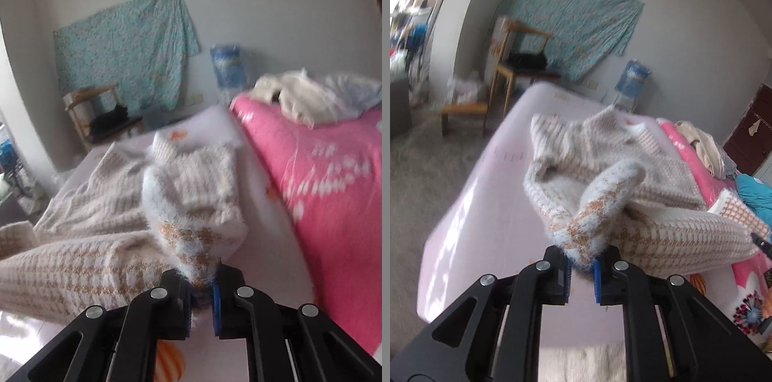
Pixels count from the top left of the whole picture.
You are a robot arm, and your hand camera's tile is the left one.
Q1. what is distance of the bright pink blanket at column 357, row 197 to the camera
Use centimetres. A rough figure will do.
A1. 22 cm

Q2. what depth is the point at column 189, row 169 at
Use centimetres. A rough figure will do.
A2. 40 cm

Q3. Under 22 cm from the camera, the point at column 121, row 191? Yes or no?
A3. no

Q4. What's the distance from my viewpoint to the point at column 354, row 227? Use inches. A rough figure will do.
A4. 7 in

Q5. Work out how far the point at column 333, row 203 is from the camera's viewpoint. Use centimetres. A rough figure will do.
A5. 23 cm

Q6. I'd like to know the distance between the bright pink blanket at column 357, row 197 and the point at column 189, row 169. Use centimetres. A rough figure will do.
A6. 29 cm

